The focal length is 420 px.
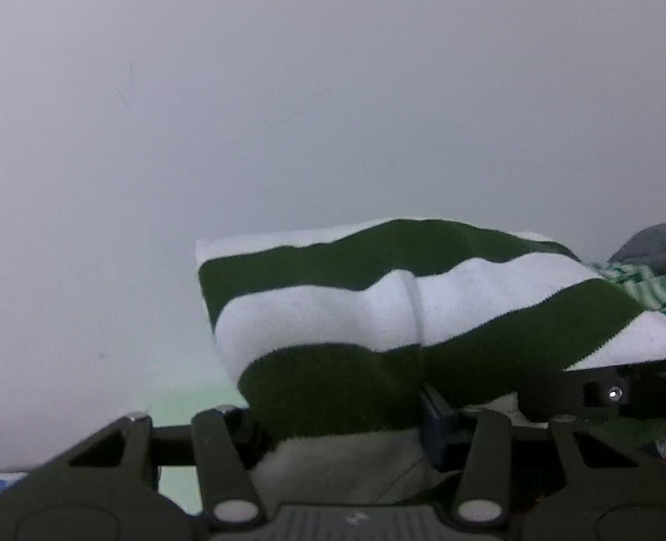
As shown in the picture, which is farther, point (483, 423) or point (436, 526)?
point (483, 423)

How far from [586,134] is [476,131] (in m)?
0.136

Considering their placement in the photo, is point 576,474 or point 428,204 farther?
point 428,204

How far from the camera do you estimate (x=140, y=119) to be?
24.7cm

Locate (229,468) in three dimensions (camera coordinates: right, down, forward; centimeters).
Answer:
(-2.1, 3.9, 7.4)

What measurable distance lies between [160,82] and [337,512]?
26.9 cm

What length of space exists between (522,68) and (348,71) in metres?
0.154

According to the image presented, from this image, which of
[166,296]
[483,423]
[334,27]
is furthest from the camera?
[166,296]

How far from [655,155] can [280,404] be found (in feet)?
1.693

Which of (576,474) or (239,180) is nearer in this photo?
(576,474)

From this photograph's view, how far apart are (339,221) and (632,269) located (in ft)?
1.106

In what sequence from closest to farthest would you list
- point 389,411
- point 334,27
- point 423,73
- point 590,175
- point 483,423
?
point 483,423
point 389,411
point 334,27
point 423,73
point 590,175

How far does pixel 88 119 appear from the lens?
0.233 m

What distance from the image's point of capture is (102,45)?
20.9 centimetres

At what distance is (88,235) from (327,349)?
252 mm

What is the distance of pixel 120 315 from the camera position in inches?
12.63

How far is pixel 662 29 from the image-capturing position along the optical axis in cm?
28.6

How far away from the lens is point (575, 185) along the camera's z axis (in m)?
0.374

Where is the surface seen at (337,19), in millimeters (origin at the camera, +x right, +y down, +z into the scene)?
(0, -174, 249)

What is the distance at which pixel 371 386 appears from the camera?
115mm

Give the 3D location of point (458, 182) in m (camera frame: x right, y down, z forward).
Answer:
(0.108, -0.078, 0.345)

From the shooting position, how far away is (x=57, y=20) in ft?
0.610

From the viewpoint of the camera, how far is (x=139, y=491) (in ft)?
0.200
